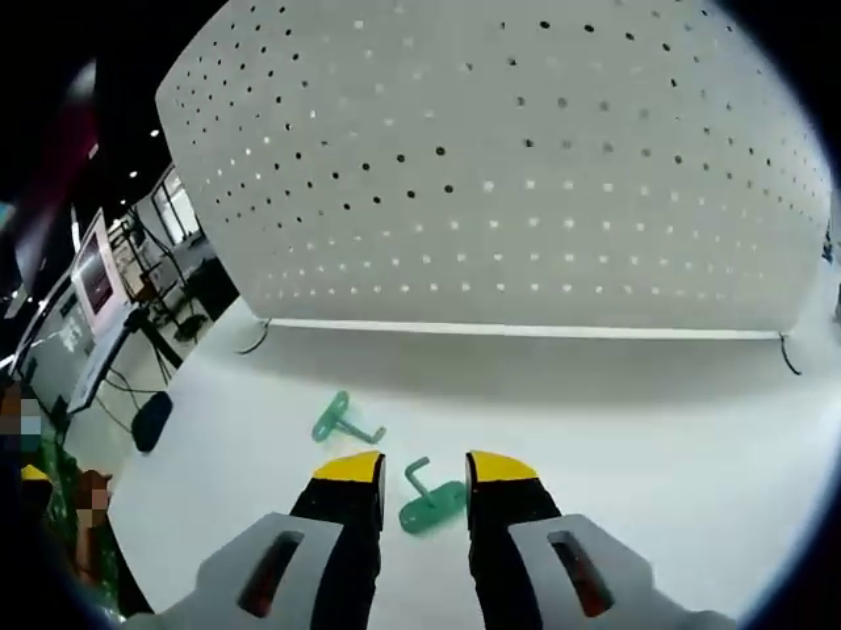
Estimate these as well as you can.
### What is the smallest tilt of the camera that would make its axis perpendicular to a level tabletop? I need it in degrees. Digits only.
52

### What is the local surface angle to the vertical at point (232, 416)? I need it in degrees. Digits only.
90

